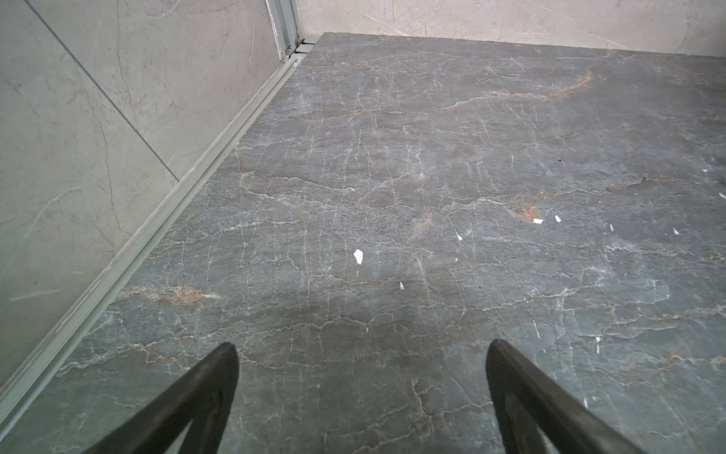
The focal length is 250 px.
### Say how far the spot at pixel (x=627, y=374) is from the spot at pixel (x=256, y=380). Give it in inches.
Estimated: 7.5 in.

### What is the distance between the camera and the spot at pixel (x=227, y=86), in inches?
About 13.1 in from the camera.

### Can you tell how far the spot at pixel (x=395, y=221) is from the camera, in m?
Estimated at 0.187 m.

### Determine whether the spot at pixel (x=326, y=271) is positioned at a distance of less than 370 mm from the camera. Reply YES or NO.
YES

